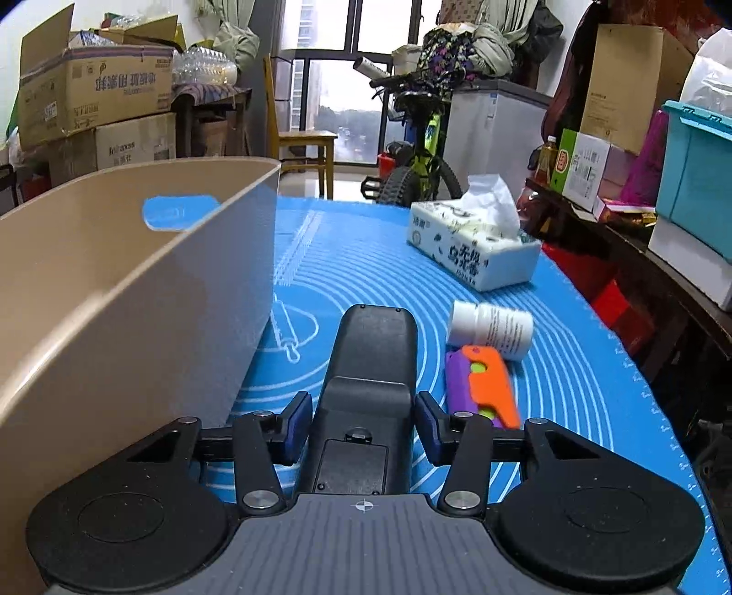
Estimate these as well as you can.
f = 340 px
So how far is the point at (377, 141) from the point at (578, 251)? Report lengths in m.

Just about 2.428 meters.

Please tell me the depth of the black remote control as seen from the camera. Report lengths in m.

Maybe 0.136 meters.

Find the tissue pack and give the pixel.

(470, 245)

What's the 3D distance the point at (231, 316) to the mat at pixel (366, 256)? Report lengths in m.

Just about 0.232 meters.

the depth at the bicycle? Report lengths in m.

Somewhere near 0.878 meters.

